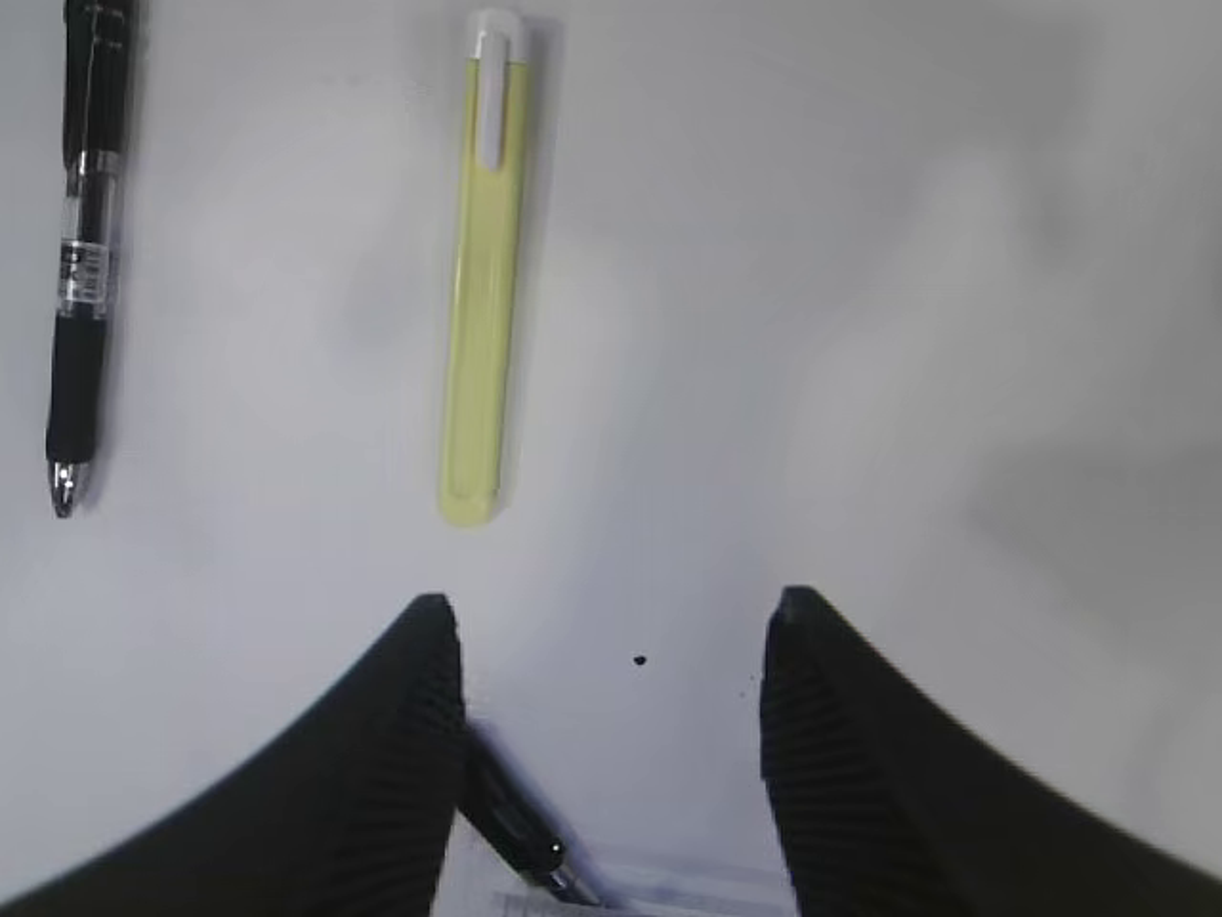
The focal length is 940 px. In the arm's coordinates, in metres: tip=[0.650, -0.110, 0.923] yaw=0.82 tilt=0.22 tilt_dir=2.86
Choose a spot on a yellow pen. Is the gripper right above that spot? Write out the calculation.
Yellow pen: pixel (493, 115)
Going straight down, the gripper lands at: (645, 409)
Offset right in the image ≈ -0.039 m
Offset up in the image ≈ 0.073 m
Image right, in the arm's axes = (cos(yaw), sin(yaw)) = (cos(0.82), sin(0.82)) = (0.682, 0.731)
Image up, in the arm's axes = (-sin(yaw), cos(yaw)) = (-0.731, 0.682)
Move = offset right · image right + offset up · image up = -0.039 · (0.682, 0.731) + 0.073 · (-0.731, 0.682) = (-0.080, 0.021) m
Target = tip + move = (0.650, -0.110) + (-0.080, 0.021) = (0.570, -0.089) m
Length of the move = √((-0.080)² + 0.021²) = 0.083 m
Lined up (within 0.02 m)? 0.083 ≥ 0.02, so no
